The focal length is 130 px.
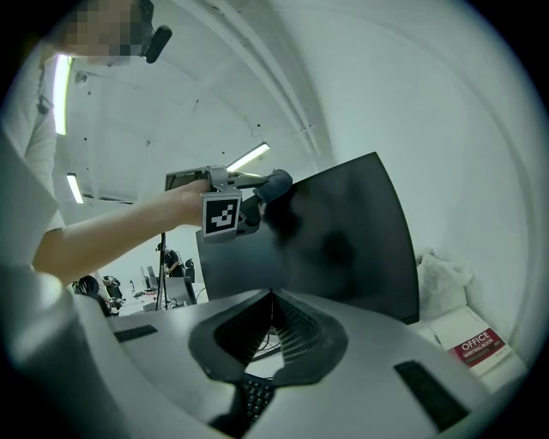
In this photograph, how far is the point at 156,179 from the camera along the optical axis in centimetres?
261.0

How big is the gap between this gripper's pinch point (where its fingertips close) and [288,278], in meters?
0.189

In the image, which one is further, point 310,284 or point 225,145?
point 225,145

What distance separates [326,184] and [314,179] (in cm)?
2.8

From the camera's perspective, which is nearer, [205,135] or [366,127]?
[366,127]

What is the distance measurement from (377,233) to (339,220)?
7.7cm

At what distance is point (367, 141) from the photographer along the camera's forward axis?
0.739 meters

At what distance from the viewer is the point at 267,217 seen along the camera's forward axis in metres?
0.312

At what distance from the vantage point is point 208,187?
169mm

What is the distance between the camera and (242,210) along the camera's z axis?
26.4cm

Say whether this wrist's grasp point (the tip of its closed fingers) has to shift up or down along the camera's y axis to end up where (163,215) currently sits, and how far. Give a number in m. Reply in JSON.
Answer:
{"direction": "up", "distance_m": 0.063}

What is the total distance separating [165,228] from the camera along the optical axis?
0.125m

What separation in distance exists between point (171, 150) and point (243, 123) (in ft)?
5.183

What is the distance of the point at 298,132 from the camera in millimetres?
1979

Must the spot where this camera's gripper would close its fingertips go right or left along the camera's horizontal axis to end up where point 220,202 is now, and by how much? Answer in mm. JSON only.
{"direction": "left", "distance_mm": 52}

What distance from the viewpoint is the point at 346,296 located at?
220 mm

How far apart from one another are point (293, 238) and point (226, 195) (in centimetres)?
18.1

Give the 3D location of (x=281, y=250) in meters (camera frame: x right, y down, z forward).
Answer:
(0.016, 0.059, 0.290)

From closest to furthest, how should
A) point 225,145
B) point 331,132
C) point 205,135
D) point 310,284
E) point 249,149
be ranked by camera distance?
1. point 310,284
2. point 331,132
3. point 205,135
4. point 225,145
5. point 249,149

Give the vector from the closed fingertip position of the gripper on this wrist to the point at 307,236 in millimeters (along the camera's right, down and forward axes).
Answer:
(75, -29, 158)

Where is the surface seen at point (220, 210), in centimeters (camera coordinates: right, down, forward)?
(-6.1, -1.6, 14.0)

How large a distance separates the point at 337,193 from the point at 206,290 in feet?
1.709

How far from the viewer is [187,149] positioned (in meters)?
2.220

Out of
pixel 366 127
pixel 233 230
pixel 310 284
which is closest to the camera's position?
pixel 233 230

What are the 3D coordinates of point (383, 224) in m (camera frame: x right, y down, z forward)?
(0.198, -0.001, 0.197)

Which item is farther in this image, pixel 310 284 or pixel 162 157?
pixel 162 157

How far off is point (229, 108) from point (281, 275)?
2630mm
